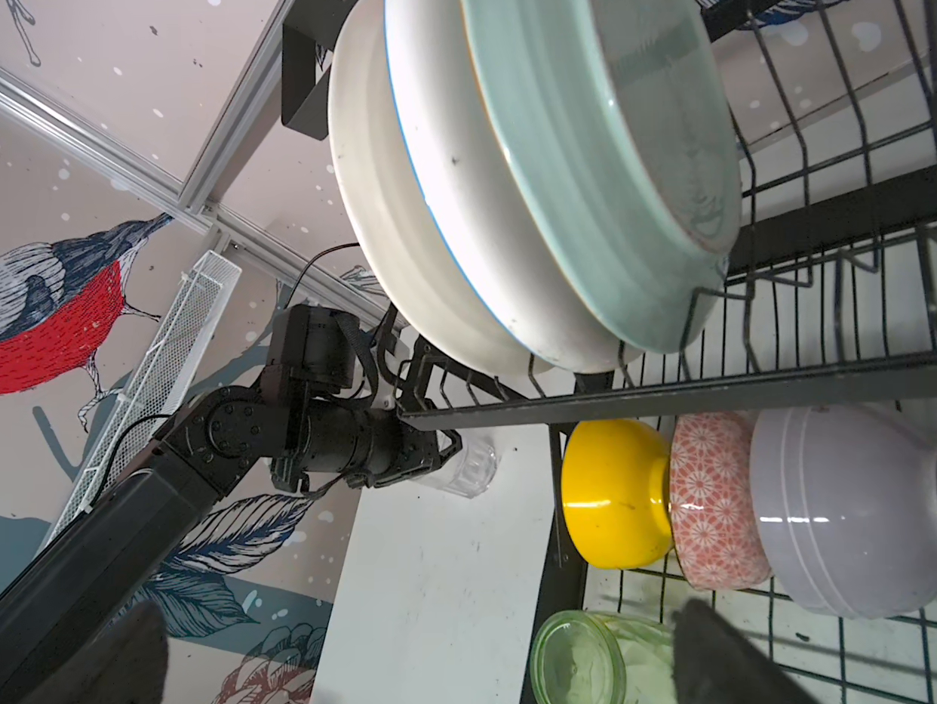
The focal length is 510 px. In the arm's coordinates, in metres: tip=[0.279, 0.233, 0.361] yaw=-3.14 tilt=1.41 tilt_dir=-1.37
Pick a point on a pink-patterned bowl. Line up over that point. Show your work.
Pink-patterned bowl: pixel (711, 509)
Going straight down, the gripper lands: below the picture
Offset right in the picture: about -0.015 m
Offset up in the picture: about 0.116 m
Picture right, in the arm's axes = (cos(yaw), sin(yaw)) = (cos(-3.14), sin(-3.14)) = (-1.000, -0.002)
Picture up, in the arm's axes = (-sin(yaw), cos(yaw)) = (0.002, -1.000)
Move = offset right * picture right + offset up * picture up = -0.015 * (-1.000, -0.002) + 0.116 * (0.002, -1.000) = (0.015, -0.116) m
Goal = tip + move = (0.279, 0.233) + (0.015, -0.116) = (0.294, 0.117) m
Distance to move = sqrt(0.015^2 + (-0.116)^2) = 0.117 m
Lined up before the move (within 0.02 m)? 0.117 >= 0.02, so no
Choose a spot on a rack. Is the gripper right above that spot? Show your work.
Rack: pixel (883, 233)
Going straight down, the gripper lands: below the picture
Offset right in the picture: about 0.146 m
Offset up in the picture: about 0.276 m
Picture right, in the arm's axes = (cos(yaw), sin(yaw)) = (cos(-3.14), sin(-3.14)) = (-1.000, -0.002)
Picture up, in the arm's axes = (-sin(yaw), cos(yaw)) = (0.002, -1.000)
Move = offset right * picture right + offset up * picture up = 0.146 * (-1.000, -0.002) + 0.276 * (0.002, -1.000) = (-0.145, -0.276) m
Goal = tip + move = (0.279, 0.233) + (-0.145, -0.276) = (0.134, -0.043) m
Distance to move = sqrt((-0.145)^2 + (-0.276)^2) = 0.312 m
Lined up (within 0.02 m)? 0.312 >= 0.02, so no
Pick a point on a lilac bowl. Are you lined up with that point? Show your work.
Lilac bowl: pixel (867, 519)
Going straight down, the gripper lands: below the picture
Offset right in the picture: about 0.046 m
Offset up in the picture: about 0.085 m
Picture right, in the arm's axes = (cos(yaw), sin(yaw)) = (cos(-3.14), sin(-3.14)) = (-1.000, -0.002)
Picture up, in the arm's axes = (-sin(yaw), cos(yaw)) = (0.002, -1.000)
Move = offset right * picture right + offset up * picture up = 0.046 * (-1.000, -0.002) + 0.085 * (0.002, -1.000) = (-0.046, -0.085) m
Goal = tip + move = (0.279, 0.233) + (-0.046, -0.085) = (0.233, 0.148) m
Distance to move = sqrt((-0.046)^2 + (-0.085)^2) = 0.097 m
Lined up (within 0.02 m)? 0.097 >= 0.02, so no
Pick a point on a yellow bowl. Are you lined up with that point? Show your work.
Yellow bowl: pixel (615, 459)
Going straight down, the gripper lands: below the picture
Offset right in the picture: about -0.061 m
Offset up in the picture: about 0.173 m
Picture right, in the arm's axes = (cos(yaw), sin(yaw)) = (cos(-3.14), sin(-3.14)) = (-1.000, -0.002)
Picture up, in the arm's axes = (-sin(yaw), cos(yaw)) = (0.002, -1.000)
Move = offset right * picture right + offset up * picture up = -0.061 * (-1.000, -0.002) + 0.173 * (0.002, -1.000) = (0.061, -0.173) m
Goal = tip + move = (0.279, 0.233) + (0.061, -0.173) = (0.340, 0.060) m
Distance to move = sqrt(0.061^2 + (-0.173)^2) = 0.183 m
Lined up (within 0.02 m)? 0.183 >= 0.02, so no
